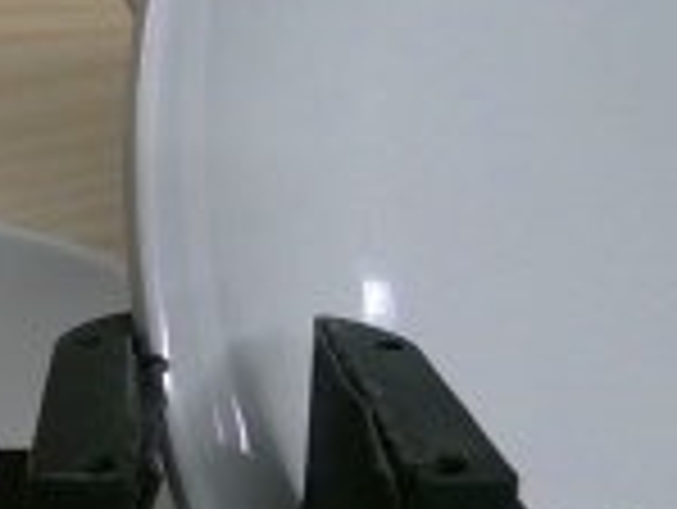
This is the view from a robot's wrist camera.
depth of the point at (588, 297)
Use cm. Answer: 17.6 cm, roughly.
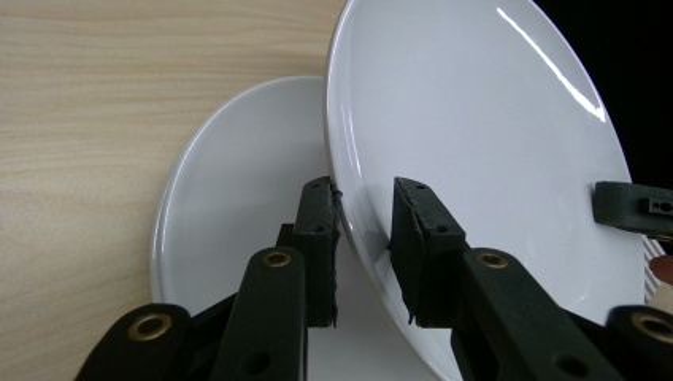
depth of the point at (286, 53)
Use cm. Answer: 23.0 cm, roughly.
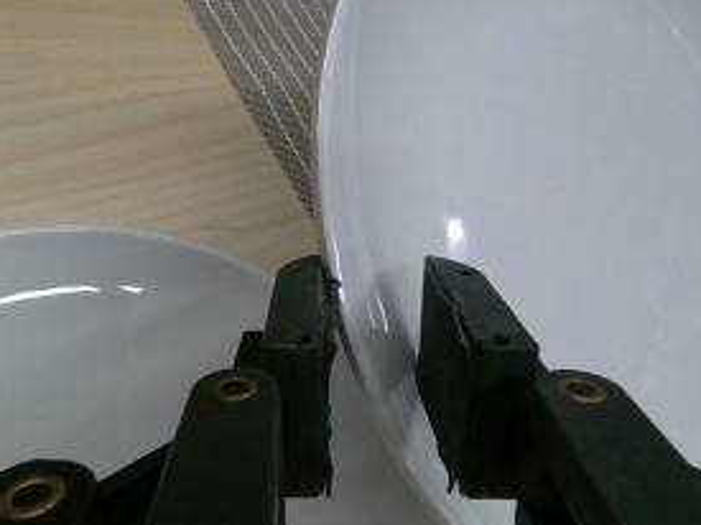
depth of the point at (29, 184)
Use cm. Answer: 18.9 cm, roughly.
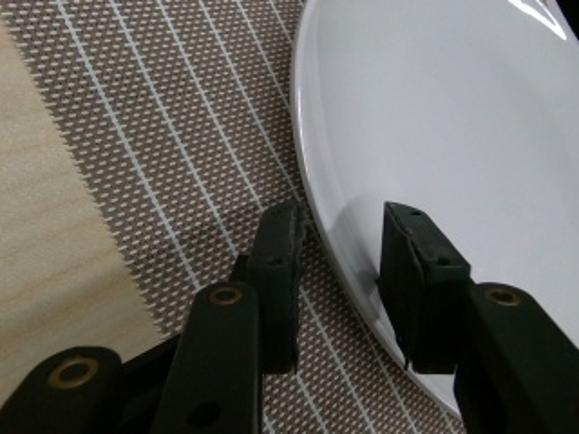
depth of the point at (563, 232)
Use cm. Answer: 17.1 cm, roughly.
